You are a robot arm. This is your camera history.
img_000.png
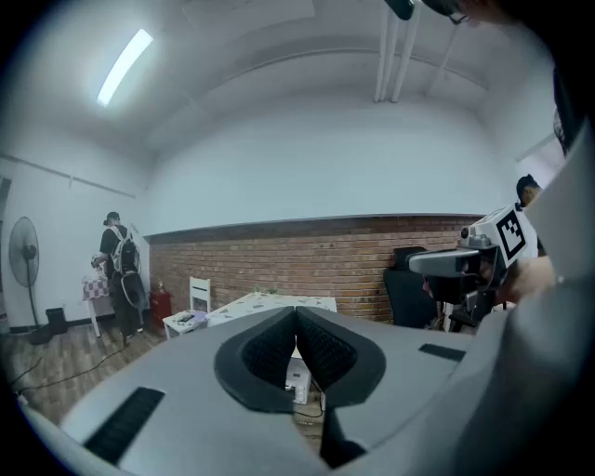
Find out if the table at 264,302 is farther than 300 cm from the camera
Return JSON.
{"result": false}
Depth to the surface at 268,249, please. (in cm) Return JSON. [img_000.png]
{"result_cm": 131}
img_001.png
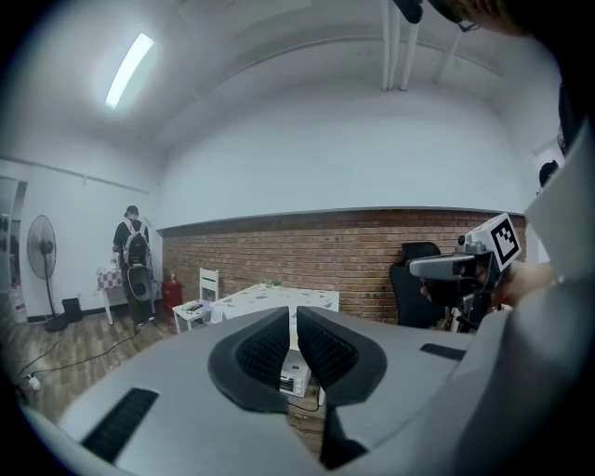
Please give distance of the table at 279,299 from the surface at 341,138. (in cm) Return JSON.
{"result_cm": 140}
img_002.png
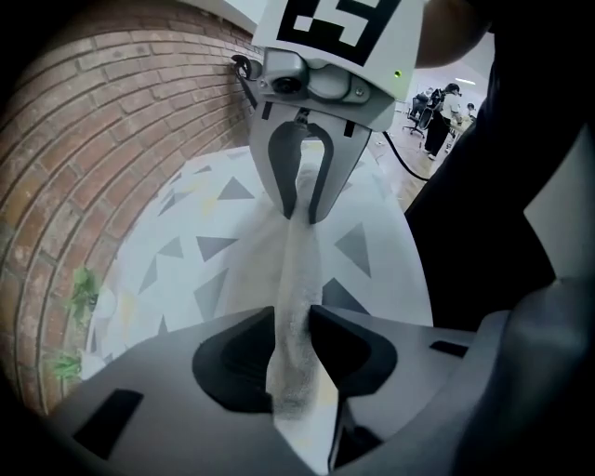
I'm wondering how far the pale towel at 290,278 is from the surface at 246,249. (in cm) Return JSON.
{"result_cm": 9}
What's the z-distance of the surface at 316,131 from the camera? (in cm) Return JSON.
{"result_cm": 9}
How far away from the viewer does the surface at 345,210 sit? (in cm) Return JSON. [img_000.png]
{"result_cm": 104}
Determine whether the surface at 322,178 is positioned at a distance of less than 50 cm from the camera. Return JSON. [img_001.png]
{"result": false}
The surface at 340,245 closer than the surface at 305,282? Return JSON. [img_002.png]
{"result": false}
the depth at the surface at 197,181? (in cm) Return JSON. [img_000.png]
{"result_cm": 147}
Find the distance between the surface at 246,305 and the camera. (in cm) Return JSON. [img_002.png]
{"result_cm": 14}
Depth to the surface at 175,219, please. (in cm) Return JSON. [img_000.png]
{"result_cm": 152}
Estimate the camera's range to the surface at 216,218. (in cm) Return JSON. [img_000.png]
{"result_cm": 132}
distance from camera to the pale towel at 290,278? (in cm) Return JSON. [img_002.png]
{"result_cm": 12}
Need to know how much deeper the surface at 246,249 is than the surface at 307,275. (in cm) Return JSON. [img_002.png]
{"result_cm": 6}
